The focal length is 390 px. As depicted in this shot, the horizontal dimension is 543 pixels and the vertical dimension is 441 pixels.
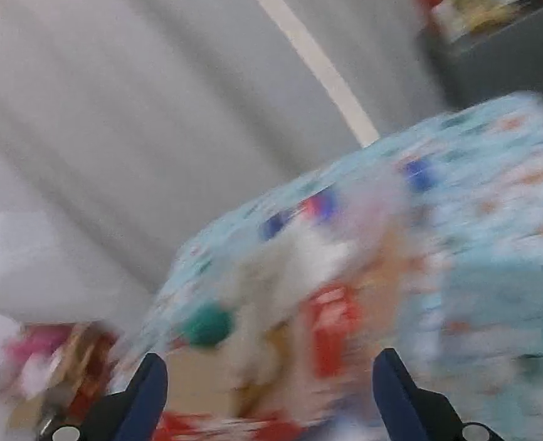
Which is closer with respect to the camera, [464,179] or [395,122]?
[464,179]

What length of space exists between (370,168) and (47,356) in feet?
4.243

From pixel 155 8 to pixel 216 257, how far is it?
0.855 meters

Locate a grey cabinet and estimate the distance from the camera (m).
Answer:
(528, 39), 0.724 m

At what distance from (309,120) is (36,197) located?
102.2 centimetres

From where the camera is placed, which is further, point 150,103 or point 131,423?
point 150,103

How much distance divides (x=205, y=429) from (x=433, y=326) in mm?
176

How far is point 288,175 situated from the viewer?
51.69 inches

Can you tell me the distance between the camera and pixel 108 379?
46.73 inches

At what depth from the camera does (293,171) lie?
1.303 meters

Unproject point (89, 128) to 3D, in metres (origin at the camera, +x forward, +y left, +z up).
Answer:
(1.217, 0.625, 0.333)

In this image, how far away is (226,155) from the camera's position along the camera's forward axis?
1.274 meters

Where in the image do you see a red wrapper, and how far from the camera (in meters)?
(333, 333), 0.237 meters

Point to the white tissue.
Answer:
[20,258]

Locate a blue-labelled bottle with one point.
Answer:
(321, 211)

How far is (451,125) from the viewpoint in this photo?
438 mm

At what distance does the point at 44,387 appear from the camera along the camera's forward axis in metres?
1.073

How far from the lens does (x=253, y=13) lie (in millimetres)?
978

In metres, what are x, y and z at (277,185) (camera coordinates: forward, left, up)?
(1.331, -0.020, 0.122)

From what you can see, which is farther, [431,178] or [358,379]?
[431,178]

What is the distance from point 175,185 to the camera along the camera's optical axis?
134.0cm
